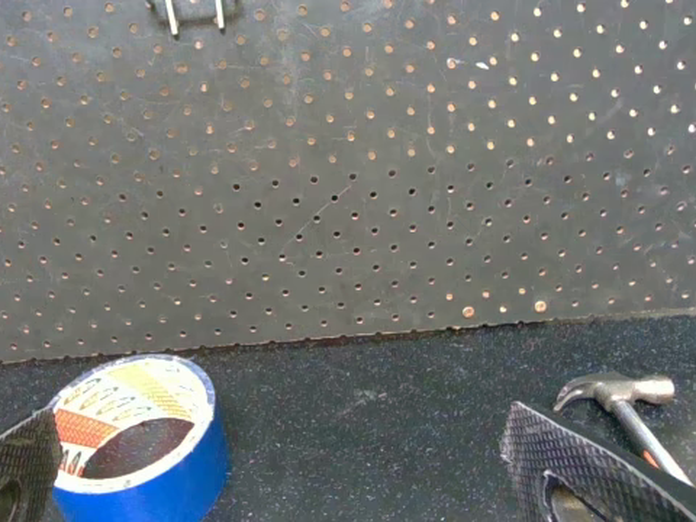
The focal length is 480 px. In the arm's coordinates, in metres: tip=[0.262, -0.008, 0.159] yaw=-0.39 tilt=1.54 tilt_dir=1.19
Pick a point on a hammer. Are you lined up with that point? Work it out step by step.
Hammer: at (614, 389)
Where the gripper would land if it went straight down: below the picture
Offset right in the picture ≈ 0.176 m
Offset up in the picture ≈ 0.131 m
Picture right, in the arm's axes = (cos(yaw), sin(yaw)) = (cos(-0.39), sin(-0.39)) = (0.925, -0.380)
Picture up, in the arm's axes = (-sin(yaw), cos(yaw)) = (0.380, 0.925)
Move = offset right × picture right + offset up × picture up = 0.176 × (0.925, -0.380) + 0.131 × (0.380, 0.925) = (0.213, 0.054) m
New position = tip + move = (0.262, -0.008) + (0.213, 0.054) = (0.475, 0.046) m
Distance to move = √(0.213² + 0.054²) = 0.220 m
Lined up (within 0.02 m)? 0.220 ≥ 0.02, so no
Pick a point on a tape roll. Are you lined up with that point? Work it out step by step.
Tape roll: at (131, 448)
Where the gripper would land if it went straight down: below the picture
Offset right in the picture ≈ -0.105 m
Offset up in the picture ≈ 0.117 m
Picture right, in the arm's axes = (cos(yaw), sin(yaw)) = (cos(-0.39), sin(-0.39)) = (0.925, -0.380)
Picture up, in the arm's axes = (-sin(yaw), cos(yaw)) = (0.380, 0.925)
Move = offset right × picture right + offset up × picture up = -0.105 × (0.925, -0.380) + 0.117 × (0.380, 0.925) = (-0.053, 0.148) m
New position = tip + move = (0.262, -0.008) + (-0.053, 0.148) = (0.209, 0.140) m
Distance to move = √((-0.053)² + 0.148²) = 0.157 m
Lined up (within 0.02 m)? 0.157 ≥ 0.02, so no
